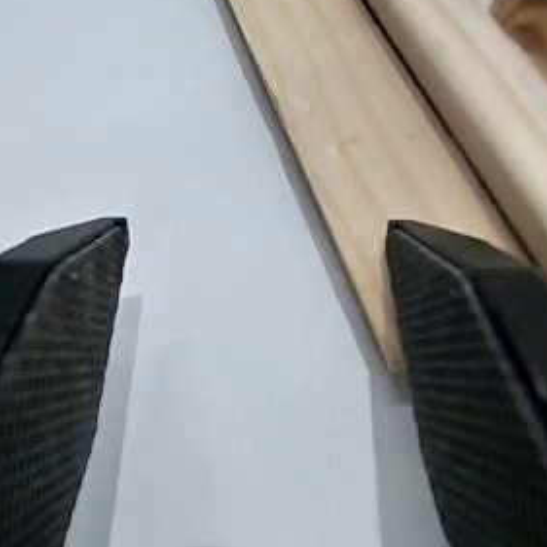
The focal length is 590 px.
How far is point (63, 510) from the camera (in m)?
0.075
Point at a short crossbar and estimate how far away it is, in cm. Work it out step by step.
Location: (341, 106)
Opposite edges: (290, 148), (419, 92)
Size in the image = sqrt((419 - 290)**2 + (148 - 92)**2) = 141 px
Actual size ~ 3.0 cm
Distance from the camera = focal length * actual size / size in the image = 590 * 3.0 / 141 = 12.6 cm
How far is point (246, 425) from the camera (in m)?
0.105
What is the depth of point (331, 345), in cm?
11.0
